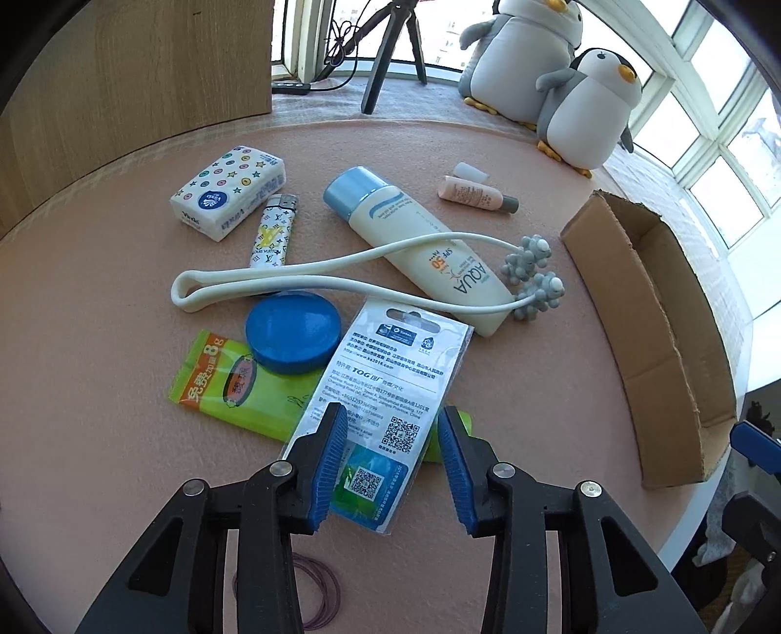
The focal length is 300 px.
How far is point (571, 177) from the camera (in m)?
0.325
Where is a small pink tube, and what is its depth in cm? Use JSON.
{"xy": [457, 190], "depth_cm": 22.1}
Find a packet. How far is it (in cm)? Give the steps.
Position in the image: (391, 370)
Opposite edges: (320, 383), (429, 431)
Span in the image = sqrt((429 - 320)^2 + (431 - 383)^2) = 119 px
True span: about 5.3 cm
Depth = focal length * true span / span in the image = 300 * 5.3 / 119 = 13.4 cm
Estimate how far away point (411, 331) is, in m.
0.146
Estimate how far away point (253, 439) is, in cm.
13.5
